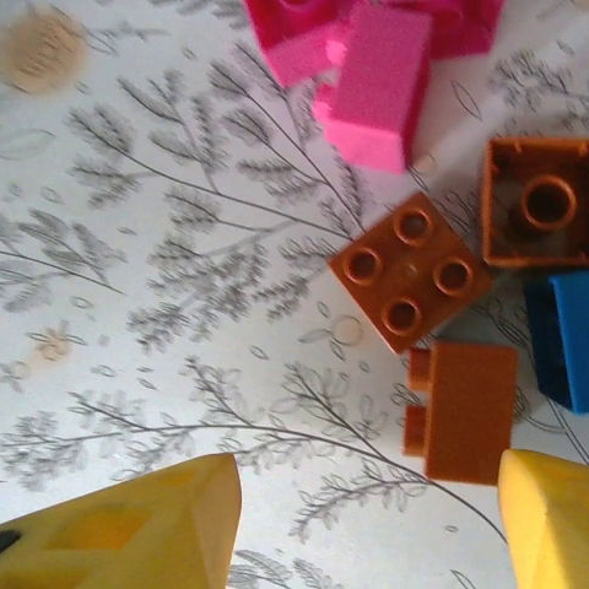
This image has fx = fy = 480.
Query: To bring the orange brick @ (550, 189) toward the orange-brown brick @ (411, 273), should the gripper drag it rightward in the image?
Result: no
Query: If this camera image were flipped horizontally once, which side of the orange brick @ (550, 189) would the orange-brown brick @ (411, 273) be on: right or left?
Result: right
